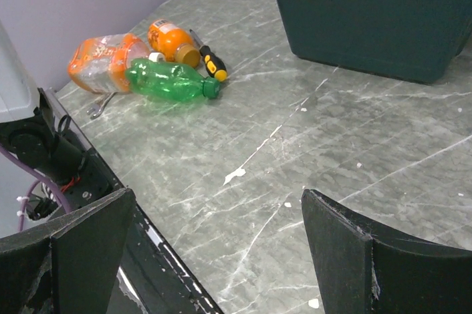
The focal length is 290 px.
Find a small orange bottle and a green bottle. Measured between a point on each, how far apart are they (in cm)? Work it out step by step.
Small orange bottle: at (170, 39), depth ≈ 51.5 cm
Green bottle: at (170, 80), depth ≈ 46.1 cm
Difference in the image plane ≈ 8.8 cm
Depth difference = 51.5 − 46.1 = 5.4 cm
Total distance = √(difference in the image plane² + depth difference²) = √(8.8² + 5.4²) = 10.3 cm
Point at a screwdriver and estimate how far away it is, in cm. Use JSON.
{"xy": [216, 71], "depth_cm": 46.6}
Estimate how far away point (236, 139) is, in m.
0.42
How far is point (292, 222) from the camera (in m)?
0.33
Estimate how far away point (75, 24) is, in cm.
63.7
